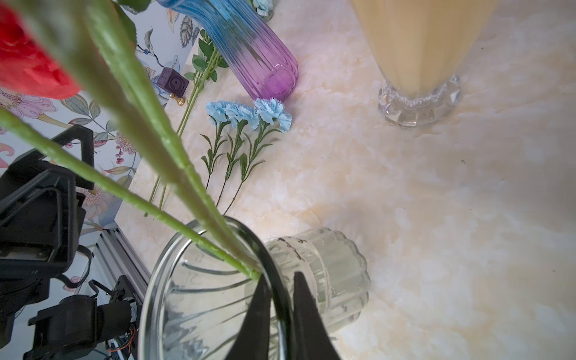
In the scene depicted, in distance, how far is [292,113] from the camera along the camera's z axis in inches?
14.76

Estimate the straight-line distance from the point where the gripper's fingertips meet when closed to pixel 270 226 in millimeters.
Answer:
245

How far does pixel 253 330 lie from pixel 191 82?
0.654 metres

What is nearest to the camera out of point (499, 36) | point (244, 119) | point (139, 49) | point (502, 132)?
point (502, 132)

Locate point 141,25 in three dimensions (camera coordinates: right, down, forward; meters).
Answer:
(-0.416, -0.407, 0.598)

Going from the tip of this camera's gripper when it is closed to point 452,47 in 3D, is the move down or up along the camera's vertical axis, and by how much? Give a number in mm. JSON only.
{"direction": "up", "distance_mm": 143}

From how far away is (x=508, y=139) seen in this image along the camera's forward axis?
0.715 feet

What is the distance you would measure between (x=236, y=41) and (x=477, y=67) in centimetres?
31.8

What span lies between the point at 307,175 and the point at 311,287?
0.631 feet

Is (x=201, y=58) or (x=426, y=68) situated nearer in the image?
(x=426, y=68)

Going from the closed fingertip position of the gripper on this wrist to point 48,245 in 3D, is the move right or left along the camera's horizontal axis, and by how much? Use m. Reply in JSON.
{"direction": "left", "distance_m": 0.192}

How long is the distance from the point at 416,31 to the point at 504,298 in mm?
240

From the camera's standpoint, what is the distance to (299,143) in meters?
0.350

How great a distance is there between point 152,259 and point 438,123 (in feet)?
1.985

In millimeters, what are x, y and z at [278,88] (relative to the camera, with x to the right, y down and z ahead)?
(-4, -143, 366)

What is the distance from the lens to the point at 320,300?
16.1 centimetres

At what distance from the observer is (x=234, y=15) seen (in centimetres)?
27.5

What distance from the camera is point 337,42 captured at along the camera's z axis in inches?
14.31

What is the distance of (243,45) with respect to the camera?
30.4 cm

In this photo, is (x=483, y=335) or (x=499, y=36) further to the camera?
(x=499, y=36)

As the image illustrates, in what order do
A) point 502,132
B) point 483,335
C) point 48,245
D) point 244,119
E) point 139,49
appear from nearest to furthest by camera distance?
point 48,245 < point 483,335 < point 502,132 < point 244,119 < point 139,49

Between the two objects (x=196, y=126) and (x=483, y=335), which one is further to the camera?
(x=196, y=126)

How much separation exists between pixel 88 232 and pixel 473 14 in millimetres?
925

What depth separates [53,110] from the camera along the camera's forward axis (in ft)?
1.651

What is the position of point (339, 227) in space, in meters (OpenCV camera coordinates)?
(0.082, 0.072, 0.283)

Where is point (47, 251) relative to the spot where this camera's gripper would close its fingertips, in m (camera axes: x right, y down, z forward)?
(-0.191, 0.010, 0.068)

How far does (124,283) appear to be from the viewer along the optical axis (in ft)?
1.632
